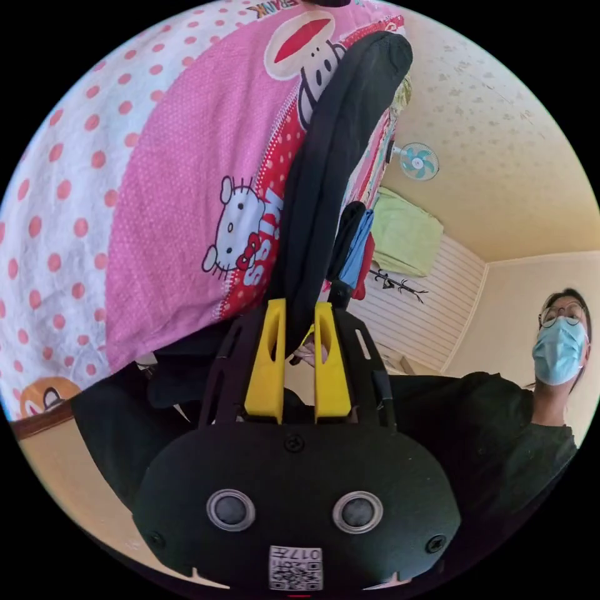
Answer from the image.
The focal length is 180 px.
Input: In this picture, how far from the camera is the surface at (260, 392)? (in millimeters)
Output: 67 millimeters
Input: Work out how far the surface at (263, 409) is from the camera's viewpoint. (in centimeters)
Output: 6.1 centimeters
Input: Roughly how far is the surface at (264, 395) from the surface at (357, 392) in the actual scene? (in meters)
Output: 0.039 meters
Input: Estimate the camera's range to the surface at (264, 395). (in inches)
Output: 2.6 inches
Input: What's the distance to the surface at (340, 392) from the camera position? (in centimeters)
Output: 6.8 centimeters
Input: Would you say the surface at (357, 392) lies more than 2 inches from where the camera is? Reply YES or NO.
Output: YES
